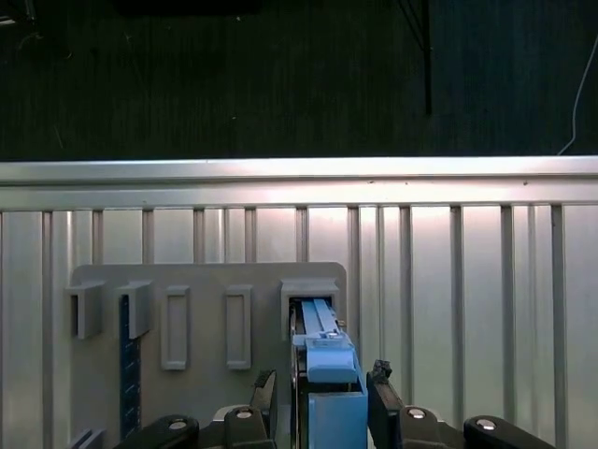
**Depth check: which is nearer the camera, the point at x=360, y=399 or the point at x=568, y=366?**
The point at x=360, y=399.

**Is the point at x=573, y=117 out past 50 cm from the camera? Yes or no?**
Yes.

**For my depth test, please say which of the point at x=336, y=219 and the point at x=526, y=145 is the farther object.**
The point at x=526, y=145.

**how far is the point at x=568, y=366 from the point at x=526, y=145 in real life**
101.9 cm.

